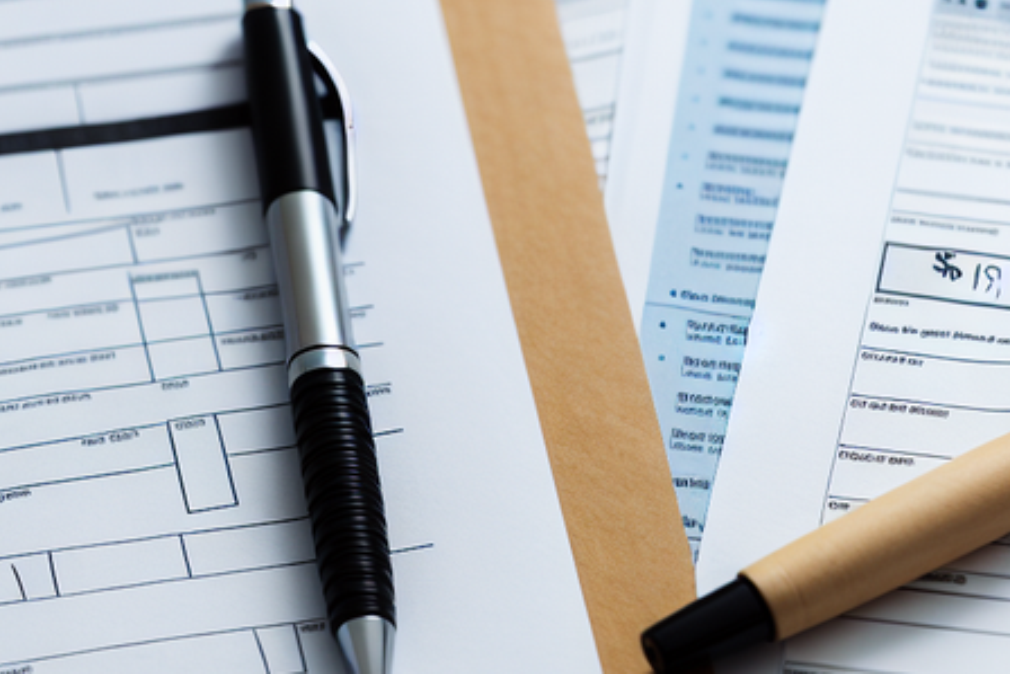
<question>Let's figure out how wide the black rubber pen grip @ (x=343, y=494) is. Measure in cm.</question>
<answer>It measures about 1.1 centimeters.</answer>
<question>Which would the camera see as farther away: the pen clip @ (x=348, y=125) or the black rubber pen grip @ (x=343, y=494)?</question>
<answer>The pen clip, it's more distant.</answer>
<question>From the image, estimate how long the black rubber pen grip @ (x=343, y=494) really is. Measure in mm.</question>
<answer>Roughly 37 millimeters at its longest.</answer>
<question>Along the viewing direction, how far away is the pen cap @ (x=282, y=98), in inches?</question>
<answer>Roughly 10.1 inches.</answer>
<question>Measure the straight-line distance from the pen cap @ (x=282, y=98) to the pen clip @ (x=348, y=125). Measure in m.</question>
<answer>~0.013 meters</answer>
